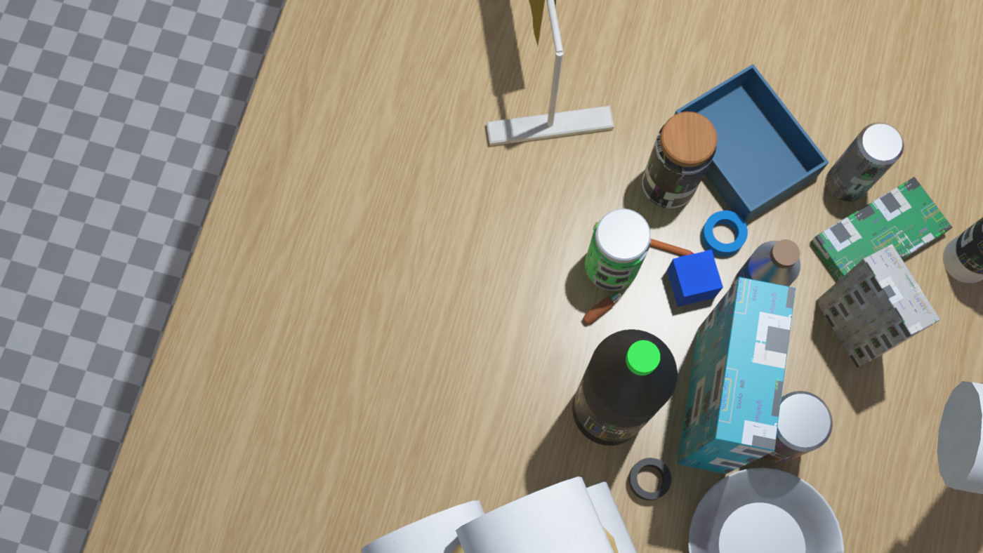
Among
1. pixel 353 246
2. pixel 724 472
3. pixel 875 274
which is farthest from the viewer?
pixel 353 246

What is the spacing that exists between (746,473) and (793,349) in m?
0.169

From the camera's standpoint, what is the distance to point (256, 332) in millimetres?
1346

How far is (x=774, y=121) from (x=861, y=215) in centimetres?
16.3

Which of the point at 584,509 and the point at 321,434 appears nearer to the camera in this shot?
the point at 584,509

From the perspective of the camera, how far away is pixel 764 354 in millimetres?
1104

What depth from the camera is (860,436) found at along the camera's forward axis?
4.307 ft

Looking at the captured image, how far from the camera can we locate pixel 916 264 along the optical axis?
137.1cm

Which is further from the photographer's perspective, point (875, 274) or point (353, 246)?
point (353, 246)

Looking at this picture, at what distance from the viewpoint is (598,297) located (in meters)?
1.359

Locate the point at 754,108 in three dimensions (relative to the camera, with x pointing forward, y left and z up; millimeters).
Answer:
(1424, -339, 217)

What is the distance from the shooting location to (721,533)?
127.8cm

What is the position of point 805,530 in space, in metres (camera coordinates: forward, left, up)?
(1.277, -0.362, -0.293)

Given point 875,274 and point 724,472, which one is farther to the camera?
point 724,472

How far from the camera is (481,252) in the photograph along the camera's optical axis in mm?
1374

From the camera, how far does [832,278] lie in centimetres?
136.6

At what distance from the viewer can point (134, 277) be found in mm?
2114

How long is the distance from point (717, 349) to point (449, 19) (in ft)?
1.926

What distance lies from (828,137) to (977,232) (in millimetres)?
230

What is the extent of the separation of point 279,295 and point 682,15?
640 millimetres

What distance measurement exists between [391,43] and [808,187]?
0.569m

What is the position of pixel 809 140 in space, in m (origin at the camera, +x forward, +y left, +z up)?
(1.363, -0.392, 0.168)

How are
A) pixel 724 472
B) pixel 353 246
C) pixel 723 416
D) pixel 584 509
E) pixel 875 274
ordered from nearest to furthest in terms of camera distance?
pixel 584 509 < pixel 723 416 < pixel 875 274 < pixel 724 472 < pixel 353 246
